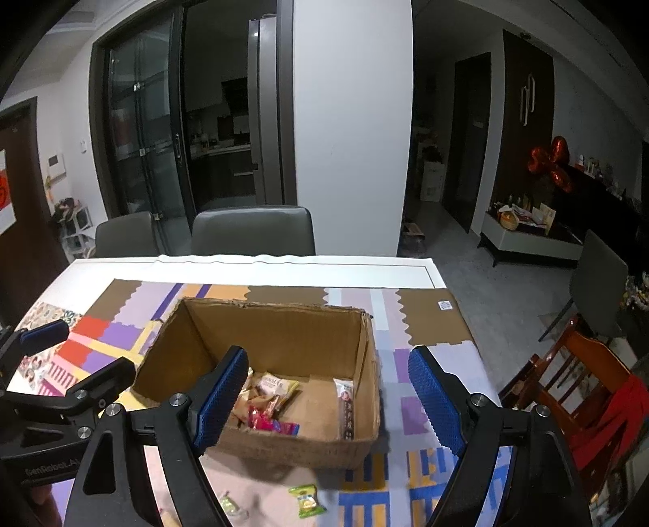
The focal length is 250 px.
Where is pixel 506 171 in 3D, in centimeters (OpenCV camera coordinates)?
(165.1, -99.6, 172.0)

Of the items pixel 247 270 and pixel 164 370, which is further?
pixel 247 270

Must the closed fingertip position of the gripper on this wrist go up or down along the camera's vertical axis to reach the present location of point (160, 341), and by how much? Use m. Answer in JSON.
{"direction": "down", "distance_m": 0.033}

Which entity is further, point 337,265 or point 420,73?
point 420,73

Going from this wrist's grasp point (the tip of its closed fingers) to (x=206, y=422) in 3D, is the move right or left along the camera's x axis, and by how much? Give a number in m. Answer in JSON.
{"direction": "left", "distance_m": 0.042}

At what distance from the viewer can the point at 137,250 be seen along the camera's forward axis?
0.738m

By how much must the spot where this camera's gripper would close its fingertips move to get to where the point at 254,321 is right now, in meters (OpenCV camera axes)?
(-0.090, 0.014, 0.160)

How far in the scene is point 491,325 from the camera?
1369 millimetres

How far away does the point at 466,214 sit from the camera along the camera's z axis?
249.1 centimetres

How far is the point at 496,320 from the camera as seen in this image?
1.400 m

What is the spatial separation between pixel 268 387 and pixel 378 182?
3.921 feet

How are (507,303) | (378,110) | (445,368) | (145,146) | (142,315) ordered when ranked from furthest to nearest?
(507,303)
(145,146)
(378,110)
(142,315)
(445,368)

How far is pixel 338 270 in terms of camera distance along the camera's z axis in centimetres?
60.0

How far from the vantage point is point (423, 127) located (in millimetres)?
3004

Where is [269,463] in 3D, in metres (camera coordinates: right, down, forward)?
(-0.074, 0.235, 0.249)

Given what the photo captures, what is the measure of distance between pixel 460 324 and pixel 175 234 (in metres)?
1.875

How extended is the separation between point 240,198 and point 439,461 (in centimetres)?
345.2

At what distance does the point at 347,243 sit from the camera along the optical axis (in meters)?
1.473

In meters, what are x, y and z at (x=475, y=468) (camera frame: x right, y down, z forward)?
(0.039, 0.051, 0.044)

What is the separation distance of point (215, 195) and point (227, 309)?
3505 millimetres

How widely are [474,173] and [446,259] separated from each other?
44.96 inches

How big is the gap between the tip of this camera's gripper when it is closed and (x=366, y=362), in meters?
0.137

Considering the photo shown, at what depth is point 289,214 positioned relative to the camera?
65.7 centimetres

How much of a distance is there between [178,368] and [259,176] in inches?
58.48

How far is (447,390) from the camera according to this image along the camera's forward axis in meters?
0.079

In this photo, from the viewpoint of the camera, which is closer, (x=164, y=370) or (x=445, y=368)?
(x=164, y=370)

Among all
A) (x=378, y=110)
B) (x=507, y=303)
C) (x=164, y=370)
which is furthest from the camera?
(x=507, y=303)
